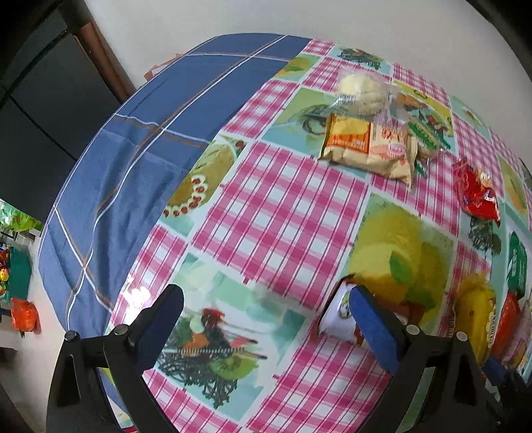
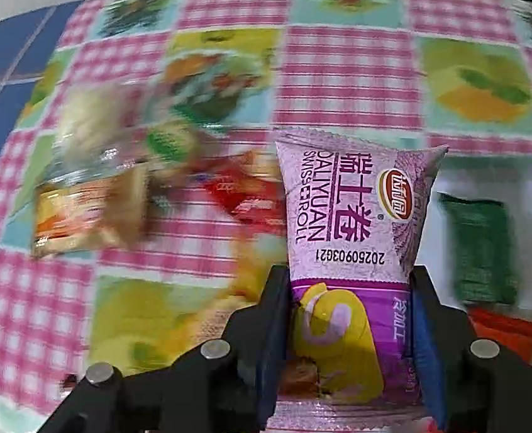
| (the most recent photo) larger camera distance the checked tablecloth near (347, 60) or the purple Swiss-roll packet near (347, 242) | The checked tablecloth. |
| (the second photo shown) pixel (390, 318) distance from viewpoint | 10 centimeters. |
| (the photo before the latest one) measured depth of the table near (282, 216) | 17 centimeters. |
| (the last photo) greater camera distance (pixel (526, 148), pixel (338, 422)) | Pixel (526, 148). |
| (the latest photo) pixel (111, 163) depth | 30 centimeters. |
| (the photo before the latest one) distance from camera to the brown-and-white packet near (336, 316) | 12 centimeters. |
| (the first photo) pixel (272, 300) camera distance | 15 centimeters. |
